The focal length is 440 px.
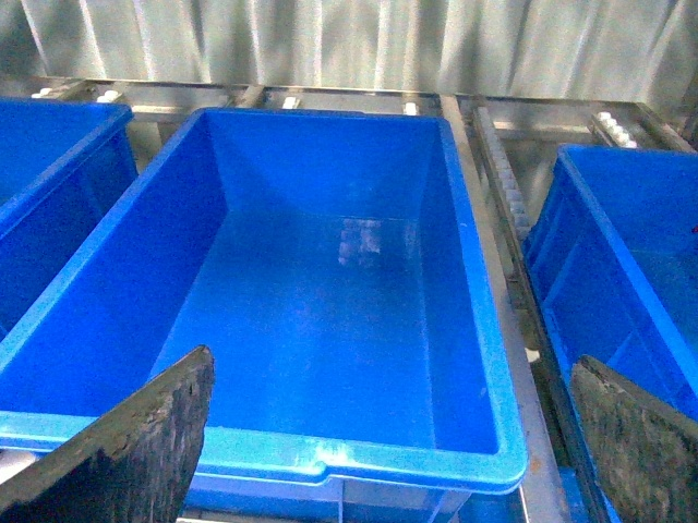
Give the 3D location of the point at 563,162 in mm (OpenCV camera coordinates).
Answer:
(277, -135, 557)

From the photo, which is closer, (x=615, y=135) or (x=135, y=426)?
(x=135, y=426)

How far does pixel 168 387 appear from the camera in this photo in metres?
0.082

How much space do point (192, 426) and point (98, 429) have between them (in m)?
0.020

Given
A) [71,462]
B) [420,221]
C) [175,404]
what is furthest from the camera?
[420,221]

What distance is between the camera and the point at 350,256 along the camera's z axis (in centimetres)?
64.5

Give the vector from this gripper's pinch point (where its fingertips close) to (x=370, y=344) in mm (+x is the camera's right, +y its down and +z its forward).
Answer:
(17, 70, 412)

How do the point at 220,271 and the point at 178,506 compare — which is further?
the point at 220,271

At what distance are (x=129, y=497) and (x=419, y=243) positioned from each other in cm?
60.8

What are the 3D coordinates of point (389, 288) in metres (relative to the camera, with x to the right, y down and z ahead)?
(0.057, 0.028, 0.593)

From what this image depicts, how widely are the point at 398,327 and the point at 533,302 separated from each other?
175mm

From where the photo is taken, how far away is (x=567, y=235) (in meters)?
0.510

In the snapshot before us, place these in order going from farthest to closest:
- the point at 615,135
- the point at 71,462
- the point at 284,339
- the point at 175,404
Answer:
the point at 615,135, the point at 284,339, the point at 175,404, the point at 71,462

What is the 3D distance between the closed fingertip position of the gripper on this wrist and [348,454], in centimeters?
15.4

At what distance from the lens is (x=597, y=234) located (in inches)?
17.32

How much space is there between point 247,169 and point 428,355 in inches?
15.83

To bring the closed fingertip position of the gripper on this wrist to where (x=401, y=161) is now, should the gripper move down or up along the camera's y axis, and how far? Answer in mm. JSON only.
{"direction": "up", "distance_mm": 183}

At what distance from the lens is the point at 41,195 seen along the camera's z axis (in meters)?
0.454

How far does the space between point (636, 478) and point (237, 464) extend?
0.639ft

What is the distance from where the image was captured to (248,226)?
69.3 cm

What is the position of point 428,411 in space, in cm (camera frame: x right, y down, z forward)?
(8.2, 14.8, 44.5)

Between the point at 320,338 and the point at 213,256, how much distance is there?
220 millimetres

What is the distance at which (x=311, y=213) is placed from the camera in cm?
72.0

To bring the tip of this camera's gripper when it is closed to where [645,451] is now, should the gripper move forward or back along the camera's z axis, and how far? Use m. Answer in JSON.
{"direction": "back", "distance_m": 0.025}

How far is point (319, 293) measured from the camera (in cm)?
58.3

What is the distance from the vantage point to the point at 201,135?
2.005 ft

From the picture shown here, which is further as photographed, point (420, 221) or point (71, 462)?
point (420, 221)
